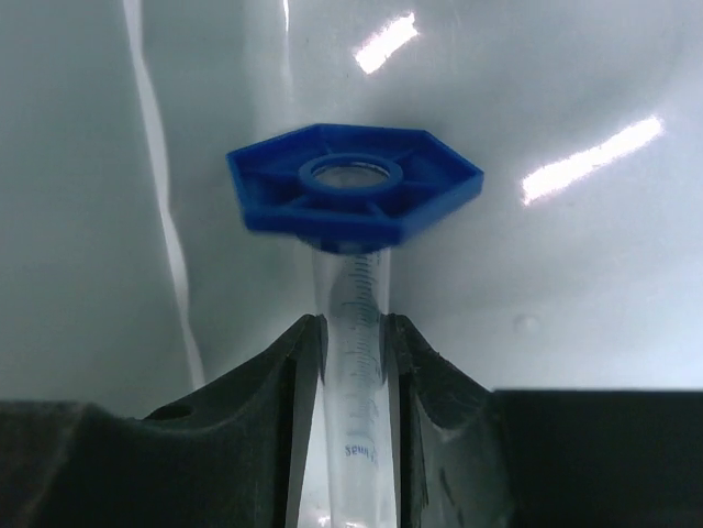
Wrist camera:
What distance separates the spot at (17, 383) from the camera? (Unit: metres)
0.21
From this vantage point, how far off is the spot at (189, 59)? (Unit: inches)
5
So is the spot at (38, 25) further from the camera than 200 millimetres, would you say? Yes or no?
no
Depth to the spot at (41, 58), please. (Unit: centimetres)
14
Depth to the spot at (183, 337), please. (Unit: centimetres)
18
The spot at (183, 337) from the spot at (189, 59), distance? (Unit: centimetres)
10
